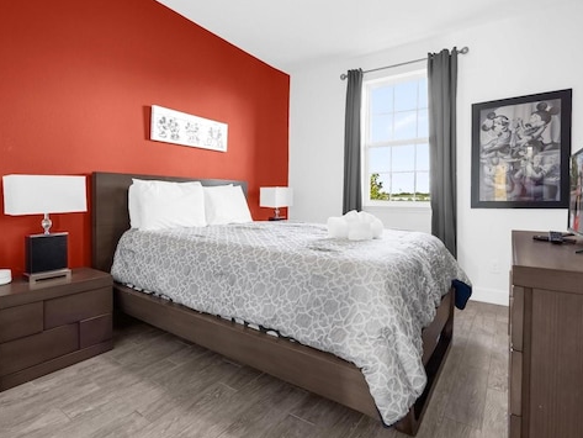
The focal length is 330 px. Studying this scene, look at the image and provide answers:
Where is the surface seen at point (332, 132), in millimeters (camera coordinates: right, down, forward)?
(535, -1175, 4476)

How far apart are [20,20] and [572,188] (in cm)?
365

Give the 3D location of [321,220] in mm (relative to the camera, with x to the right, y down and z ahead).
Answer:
(389, 7, 4595)

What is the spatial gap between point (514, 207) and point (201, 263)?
3.10 metres

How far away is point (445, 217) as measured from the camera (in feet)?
12.0

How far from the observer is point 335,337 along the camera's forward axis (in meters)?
1.48

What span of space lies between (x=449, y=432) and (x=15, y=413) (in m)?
2.04

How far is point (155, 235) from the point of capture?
7.79ft

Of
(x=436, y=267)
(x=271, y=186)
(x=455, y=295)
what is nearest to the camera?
(x=436, y=267)

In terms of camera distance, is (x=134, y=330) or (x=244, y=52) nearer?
(x=134, y=330)

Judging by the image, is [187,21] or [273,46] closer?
[187,21]

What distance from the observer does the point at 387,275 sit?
1465mm

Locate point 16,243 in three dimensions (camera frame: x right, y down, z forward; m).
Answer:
(-1.88, 0.17, 2.16)

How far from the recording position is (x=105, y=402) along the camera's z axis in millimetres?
1686

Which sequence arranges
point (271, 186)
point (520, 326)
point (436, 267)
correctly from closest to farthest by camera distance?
point (520, 326), point (436, 267), point (271, 186)

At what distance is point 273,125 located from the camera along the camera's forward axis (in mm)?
4705

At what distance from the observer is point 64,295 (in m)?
1.96

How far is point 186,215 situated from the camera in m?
2.83

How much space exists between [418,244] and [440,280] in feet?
0.84

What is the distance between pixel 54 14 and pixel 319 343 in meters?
2.90

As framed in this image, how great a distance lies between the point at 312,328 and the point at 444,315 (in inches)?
44.4

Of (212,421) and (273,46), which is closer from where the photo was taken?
(212,421)

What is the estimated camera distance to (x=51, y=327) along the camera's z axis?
1906 millimetres
